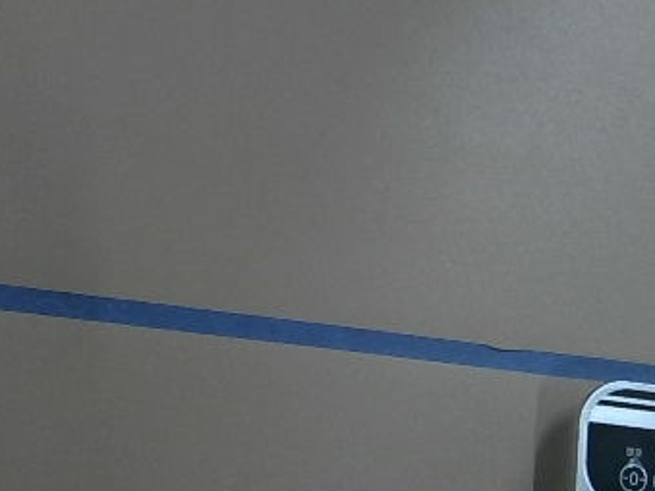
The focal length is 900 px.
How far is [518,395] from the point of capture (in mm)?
374

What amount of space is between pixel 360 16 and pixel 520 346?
159mm

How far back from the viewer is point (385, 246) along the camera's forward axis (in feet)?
1.246

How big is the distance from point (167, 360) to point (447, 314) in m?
0.118

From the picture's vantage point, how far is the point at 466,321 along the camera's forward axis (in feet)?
1.240

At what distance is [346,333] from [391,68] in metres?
0.118

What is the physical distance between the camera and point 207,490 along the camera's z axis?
13.57 inches

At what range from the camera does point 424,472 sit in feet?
1.181

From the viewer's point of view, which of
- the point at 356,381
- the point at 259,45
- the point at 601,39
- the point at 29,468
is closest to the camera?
the point at 29,468

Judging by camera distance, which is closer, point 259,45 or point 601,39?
point 259,45

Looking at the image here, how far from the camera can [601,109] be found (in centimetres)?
41.2

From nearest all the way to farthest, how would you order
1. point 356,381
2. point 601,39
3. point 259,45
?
point 356,381 < point 259,45 < point 601,39

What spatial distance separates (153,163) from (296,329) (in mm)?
89

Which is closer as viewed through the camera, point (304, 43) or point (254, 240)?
point (254, 240)

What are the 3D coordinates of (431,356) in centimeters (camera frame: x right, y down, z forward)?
(4.4, 4.6, 37.2)

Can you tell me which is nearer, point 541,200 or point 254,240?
point 254,240

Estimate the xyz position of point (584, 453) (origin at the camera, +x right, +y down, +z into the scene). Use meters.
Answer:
(0.103, 0.083, 0.353)

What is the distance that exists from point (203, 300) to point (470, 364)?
114 millimetres

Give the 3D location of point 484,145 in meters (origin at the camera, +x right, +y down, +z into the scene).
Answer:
(0.068, -0.043, 0.398)

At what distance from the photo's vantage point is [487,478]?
364mm

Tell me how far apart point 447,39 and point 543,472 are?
19.3 cm

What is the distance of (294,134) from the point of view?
0.384m

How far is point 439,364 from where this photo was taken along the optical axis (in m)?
0.372
